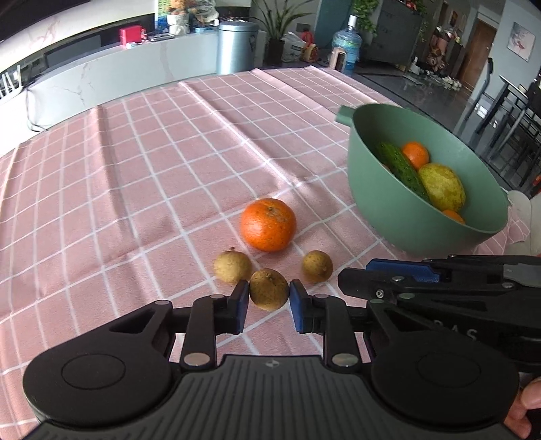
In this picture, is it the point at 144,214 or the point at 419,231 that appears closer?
the point at 419,231

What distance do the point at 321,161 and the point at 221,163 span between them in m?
0.120

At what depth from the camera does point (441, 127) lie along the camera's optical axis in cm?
25.9

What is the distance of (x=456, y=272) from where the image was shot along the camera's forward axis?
135mm

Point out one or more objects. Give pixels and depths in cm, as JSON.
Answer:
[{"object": "loose orange", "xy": [268, 224], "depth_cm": 18.5}, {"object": "pink checked tablecloth", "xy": [135, 176], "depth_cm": 24.4}]

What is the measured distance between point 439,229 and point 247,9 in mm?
2151

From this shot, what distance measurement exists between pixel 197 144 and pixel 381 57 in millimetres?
3099

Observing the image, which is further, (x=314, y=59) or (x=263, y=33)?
(x=314, y=59)

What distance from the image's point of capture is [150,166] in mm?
256

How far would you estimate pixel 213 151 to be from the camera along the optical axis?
28.3 cm

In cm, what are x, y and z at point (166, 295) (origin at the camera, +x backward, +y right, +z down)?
(-17.2, -7.8, 5.1)

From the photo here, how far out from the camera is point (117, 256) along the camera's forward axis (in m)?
0.183

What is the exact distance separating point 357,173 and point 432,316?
0.150m

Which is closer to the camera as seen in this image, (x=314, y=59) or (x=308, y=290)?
(x=308, y=290)

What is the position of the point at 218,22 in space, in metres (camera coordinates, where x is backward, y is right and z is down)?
(-1.315, -0.375, -1.434)

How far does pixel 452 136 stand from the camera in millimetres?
253

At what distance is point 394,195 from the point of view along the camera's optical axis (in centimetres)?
17.2

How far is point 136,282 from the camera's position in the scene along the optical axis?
0.570 ft
